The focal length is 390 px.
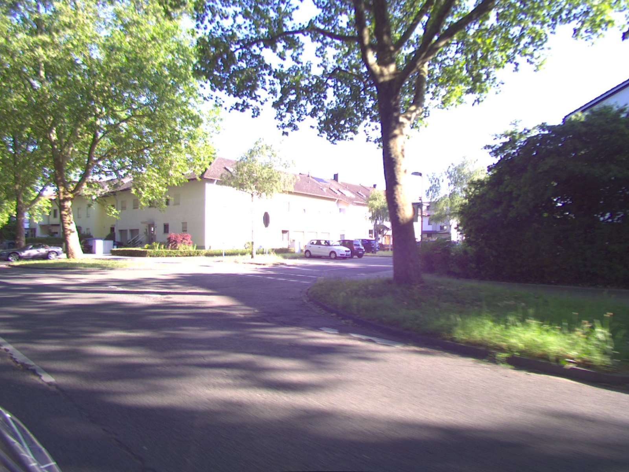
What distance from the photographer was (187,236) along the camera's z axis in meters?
33.7

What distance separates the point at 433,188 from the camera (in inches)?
2269

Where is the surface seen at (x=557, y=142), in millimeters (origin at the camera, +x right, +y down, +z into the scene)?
(7819, -2907, 12353)

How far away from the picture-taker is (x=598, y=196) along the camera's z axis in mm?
11562

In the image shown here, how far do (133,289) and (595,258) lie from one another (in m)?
13.9

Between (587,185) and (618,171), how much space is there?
5.47 feet

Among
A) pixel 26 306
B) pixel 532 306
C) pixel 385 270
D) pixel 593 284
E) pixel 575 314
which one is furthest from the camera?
pixel 385 270

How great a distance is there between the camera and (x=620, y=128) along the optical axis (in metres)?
9.73

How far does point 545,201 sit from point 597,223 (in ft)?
8.44

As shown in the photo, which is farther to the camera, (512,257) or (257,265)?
(257,265)

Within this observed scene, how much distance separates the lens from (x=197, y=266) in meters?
22.5

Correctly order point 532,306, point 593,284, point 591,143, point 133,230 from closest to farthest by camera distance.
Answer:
point 532,306, point 591,143, point 593,284, point 133,230

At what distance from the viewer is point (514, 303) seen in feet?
24.3

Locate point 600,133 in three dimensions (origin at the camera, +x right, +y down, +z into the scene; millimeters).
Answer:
(8029, -2795, 10754)

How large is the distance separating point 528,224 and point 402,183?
20.9ft

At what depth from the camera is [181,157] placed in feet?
78.2

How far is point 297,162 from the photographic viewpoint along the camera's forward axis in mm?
25300

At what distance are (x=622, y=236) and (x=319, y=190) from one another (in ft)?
134

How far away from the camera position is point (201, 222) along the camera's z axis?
1413 inches

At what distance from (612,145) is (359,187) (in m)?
55.8

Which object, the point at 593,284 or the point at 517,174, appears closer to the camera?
the point at 593,284

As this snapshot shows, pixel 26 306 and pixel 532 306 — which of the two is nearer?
pixel 532 306

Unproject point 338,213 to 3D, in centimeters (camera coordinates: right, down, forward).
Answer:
(314, -290, 5135)
